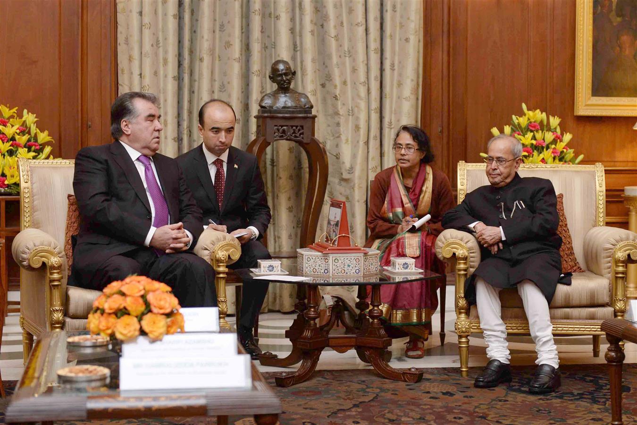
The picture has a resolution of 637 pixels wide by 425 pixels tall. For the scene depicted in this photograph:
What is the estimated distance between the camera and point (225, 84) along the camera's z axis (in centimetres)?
591

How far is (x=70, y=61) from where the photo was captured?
586 cm

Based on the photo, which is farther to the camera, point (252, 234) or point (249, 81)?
point (249, 81)

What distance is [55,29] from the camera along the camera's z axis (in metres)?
5.83

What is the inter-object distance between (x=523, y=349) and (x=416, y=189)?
3.83 ft

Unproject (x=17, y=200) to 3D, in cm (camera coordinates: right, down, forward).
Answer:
(-205, -8, 541)

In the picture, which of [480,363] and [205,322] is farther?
[480,363]

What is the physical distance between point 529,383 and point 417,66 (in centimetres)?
296

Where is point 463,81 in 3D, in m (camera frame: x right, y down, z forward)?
(1.16, -1.05, 6.37)

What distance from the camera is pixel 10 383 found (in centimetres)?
390

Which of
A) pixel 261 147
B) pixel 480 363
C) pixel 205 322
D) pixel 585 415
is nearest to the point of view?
pixel 205 322

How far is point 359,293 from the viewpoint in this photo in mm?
4332

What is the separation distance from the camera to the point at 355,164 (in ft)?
19.9

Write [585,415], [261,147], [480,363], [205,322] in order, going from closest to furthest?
[205,322], [585,415], [480,363], [261,147]

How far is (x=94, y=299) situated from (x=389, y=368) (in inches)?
58.9

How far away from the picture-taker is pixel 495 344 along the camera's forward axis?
4.04 metres

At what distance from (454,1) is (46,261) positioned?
3.99 m

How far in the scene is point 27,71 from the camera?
581 cm

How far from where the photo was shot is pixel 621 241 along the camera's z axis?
421cm

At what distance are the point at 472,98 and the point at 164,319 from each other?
456 centimetres

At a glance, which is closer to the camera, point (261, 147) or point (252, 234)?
point (252, 234)

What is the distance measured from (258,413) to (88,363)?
2.05 feet

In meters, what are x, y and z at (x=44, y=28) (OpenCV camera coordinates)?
(-2.00, -1.35, 5.81)
